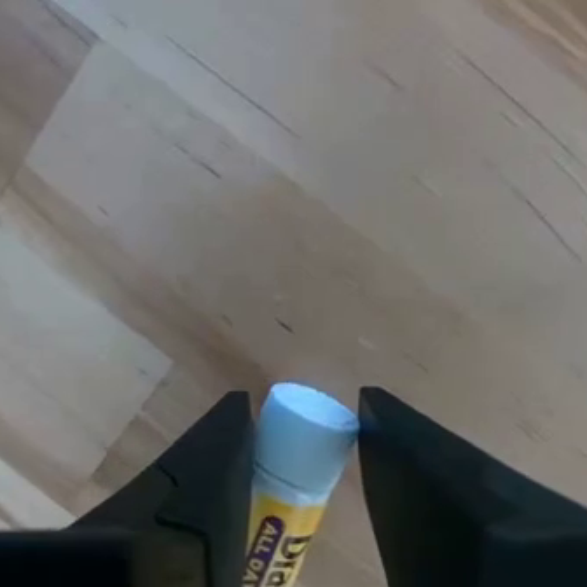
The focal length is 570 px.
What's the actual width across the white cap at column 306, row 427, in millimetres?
17 mm.
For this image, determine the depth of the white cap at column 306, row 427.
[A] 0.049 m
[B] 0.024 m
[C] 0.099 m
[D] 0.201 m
[C]
